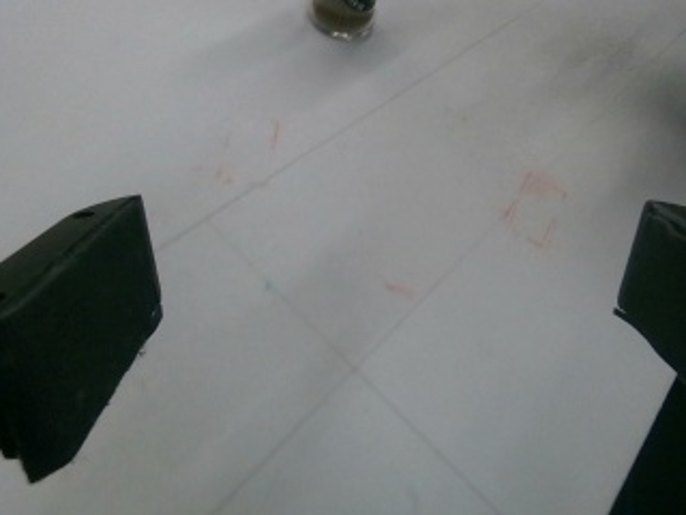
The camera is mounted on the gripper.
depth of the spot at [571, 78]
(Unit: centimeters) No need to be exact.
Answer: 31cm
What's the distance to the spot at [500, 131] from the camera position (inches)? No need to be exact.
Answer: 11in
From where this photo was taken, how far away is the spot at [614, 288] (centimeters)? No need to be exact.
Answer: 23cm
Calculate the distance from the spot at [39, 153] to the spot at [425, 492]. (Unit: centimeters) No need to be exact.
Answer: 21cm
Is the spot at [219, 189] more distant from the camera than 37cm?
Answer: No
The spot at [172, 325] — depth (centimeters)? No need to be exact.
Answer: 18cm
